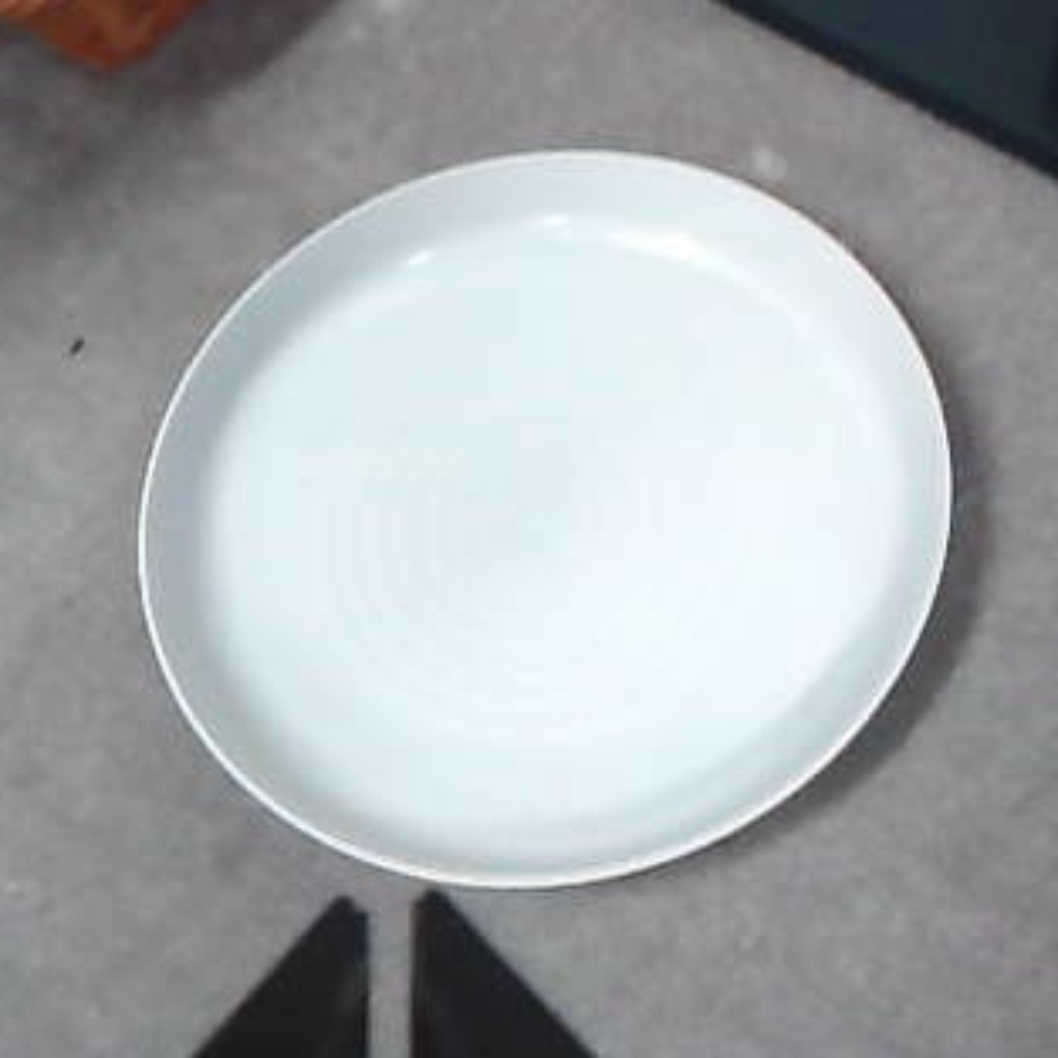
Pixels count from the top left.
The plate has a width of 184mm.
